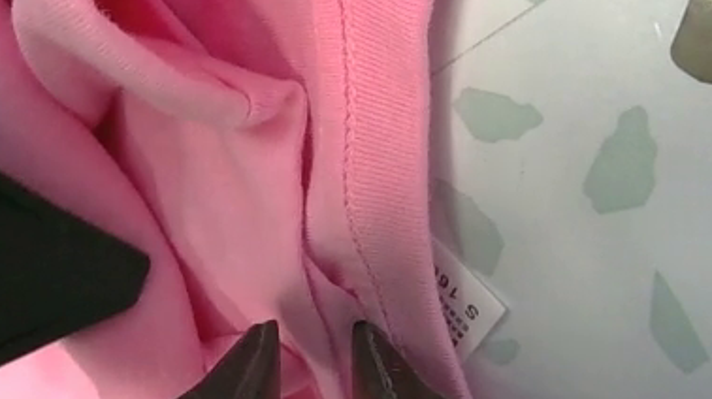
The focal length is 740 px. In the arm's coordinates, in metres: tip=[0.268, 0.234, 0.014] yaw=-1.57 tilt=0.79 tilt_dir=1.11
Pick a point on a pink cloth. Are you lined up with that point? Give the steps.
Pink cloth: at (170, 19)
Going straight down, the gripper lands at: (322, 336)
Gap right in the picture ~ -0.036 m
Gap up in the picture ~ 0.059 m
Picture right, in the arm's axes = (cos(yaw), sin(yaw)) = (cos(-1.57), sin(-1.57)) = (0.001, -1.000)
Picture up, in the arm's axes = (-sin(yaw), cos(yaw)) = (1.000, 0.001)
Move = gap right * picture right + gap up * picture up = -0.036 * (0.001, -1.000) + 0.059 * (1.000, 0.001) = (0.059, 0.036) m
Target = tip + move = (0.268, 0.234) + (0.059, 0.036) = (0.327, 0.270) m
Distance to move = sqrt(0.059**2 + 0.036**2) = 0.069 m
Lined up (within 0.02 m)? 0.069 >= 0.02, so no
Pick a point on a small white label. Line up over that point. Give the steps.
Small white label: at (471, 311)
Going straight down, the gripper lands at: (322, 336)
Gap right in the picture ~ 0.029 m
Gap up in the picture ~ 0.017 m
Picture right, in the arm's axes = (cos(yaw), sin(yaw)) = (cos(-1.57), sin(-1.57)) = (0.001, -1.000)
Picture up, in the arm's axes = (-sin(yaw), cos(yaw)) = (1.000, 0.001)
Move = gap right * picture right + gap up * picture up = 0.029 * (0.001, -1.000) + 0.017 * (1.000, 0.001) = (0.017, -0.029) m
Target = tip + move = (0.268, 0.234) + (0.017, -0.029) = (0.285, 0.205) m
Distance to move = sqrt(0.017**2 + (-0.029)**2) = 0.034 m
Lined up before the move (within 0.02 m)? 0.034 >= 0.02, so no
